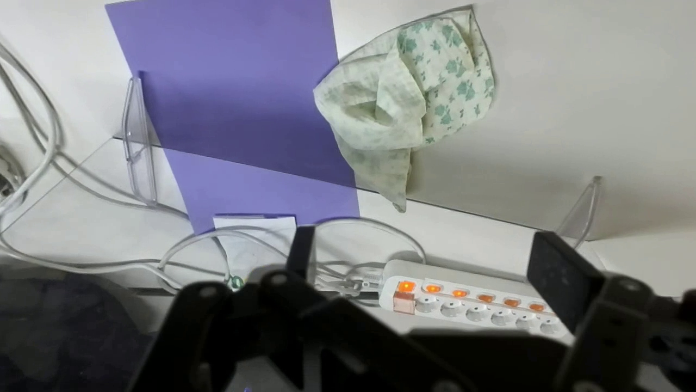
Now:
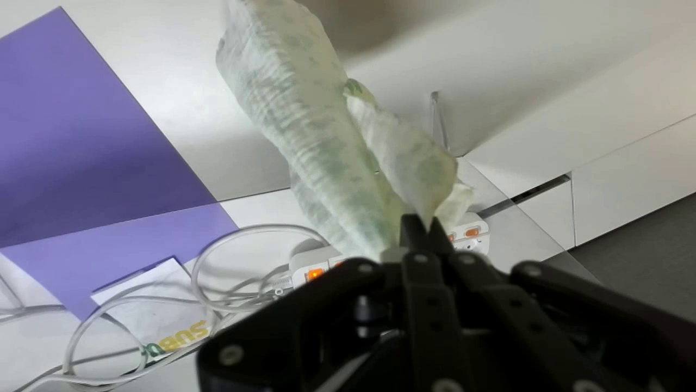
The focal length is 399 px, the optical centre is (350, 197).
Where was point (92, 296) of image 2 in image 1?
[214, 218]
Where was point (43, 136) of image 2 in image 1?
[250, 75]
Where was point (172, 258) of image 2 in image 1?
[292, 216]
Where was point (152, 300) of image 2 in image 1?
[258, 243]
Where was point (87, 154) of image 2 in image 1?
[275, 104]
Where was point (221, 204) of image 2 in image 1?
[357, 191]
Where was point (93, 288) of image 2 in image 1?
[218, 212]
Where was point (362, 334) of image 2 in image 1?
on the gripper
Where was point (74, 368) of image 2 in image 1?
[166, 266]
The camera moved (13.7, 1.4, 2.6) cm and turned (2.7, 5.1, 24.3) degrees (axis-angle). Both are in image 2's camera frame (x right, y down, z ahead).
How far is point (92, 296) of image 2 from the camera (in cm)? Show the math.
Same point in image 1: (214, 218)
Lens distortion: small
Corrected for the turn = (214, 218) rotated by (-2.7, -5.1, -24.3) degrees = (199, 301)
Parallax in x = 199 - 92 = 107 px
Pixels from centre = 199 - 350 = -151 px
Depth = (focal length * move right - pixels from centre * move ahead) / parallax = (399 * 13.7 - (-151) * 2.6) / 107 = (5466.3 - (-392.6)) / 107 = 5858.9 / 107 = 54.8 cm
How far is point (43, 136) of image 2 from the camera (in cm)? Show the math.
Same point in image 1: (250, 75)
Lens distortion: small
Corrected for the turn = (250, 75) rotated by (-2.7, -5.1, -24.3) degrees = (175, 151)
Parallax in x = 175 - 43 = 132 px
Pixels from centre = 175 - 350 = -175 px
Depth = (focal length * move right - pixels from centre * move ahead) / parallax = (399 * 13.7 - (-175) * 2.6) / 132 = (5466.3 - (-455)) / 132 = 5921.3 / 132 = 44.9 cm
